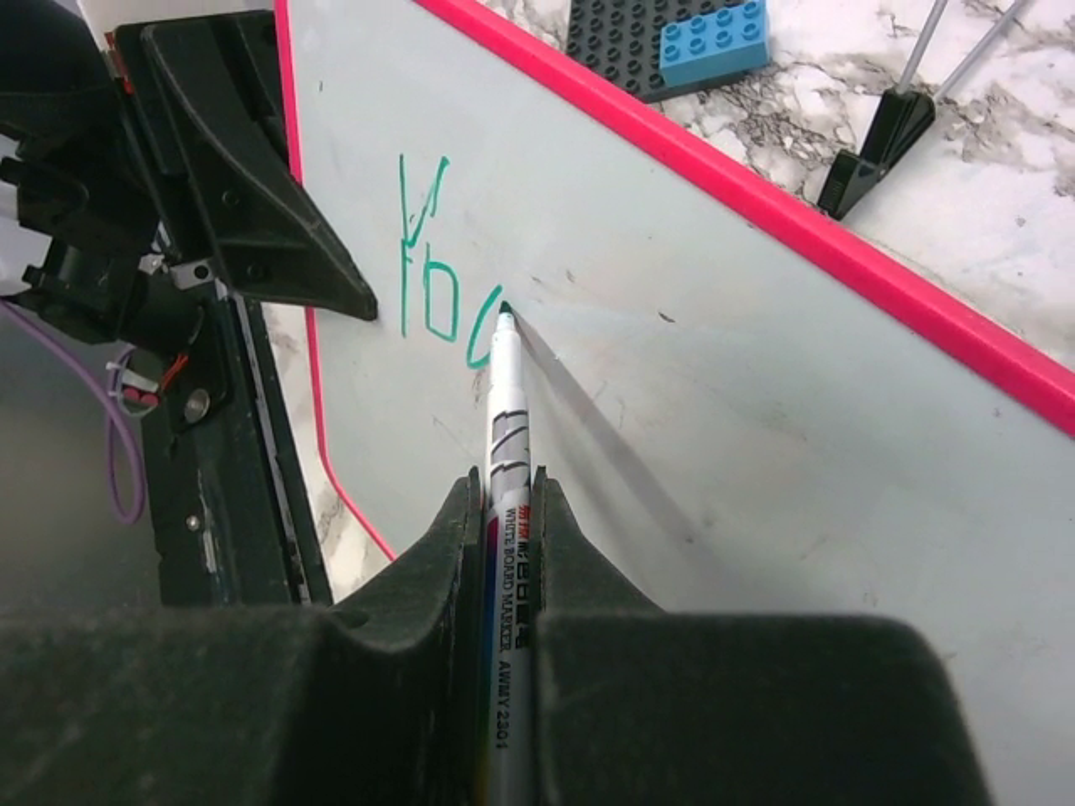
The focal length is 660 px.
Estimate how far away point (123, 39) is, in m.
0.226
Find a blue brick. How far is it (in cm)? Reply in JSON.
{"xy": [723, 42], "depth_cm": 39.4}
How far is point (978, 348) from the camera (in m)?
0.100
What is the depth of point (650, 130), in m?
0.125
